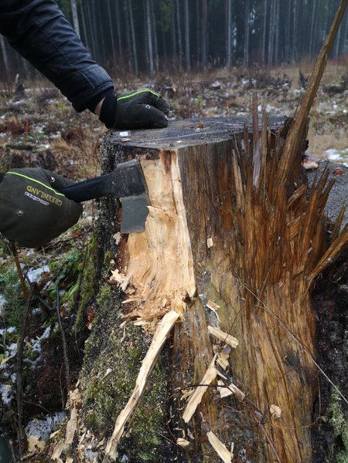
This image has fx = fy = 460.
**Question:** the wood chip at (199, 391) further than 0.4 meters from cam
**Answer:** yes

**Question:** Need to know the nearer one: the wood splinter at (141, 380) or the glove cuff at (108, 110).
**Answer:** wood splinter

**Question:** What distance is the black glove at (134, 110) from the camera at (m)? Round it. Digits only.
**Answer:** 0.90

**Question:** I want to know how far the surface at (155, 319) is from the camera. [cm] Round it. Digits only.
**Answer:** 68

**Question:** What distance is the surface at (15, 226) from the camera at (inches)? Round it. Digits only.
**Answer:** 29

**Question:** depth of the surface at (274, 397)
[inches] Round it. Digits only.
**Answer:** 25

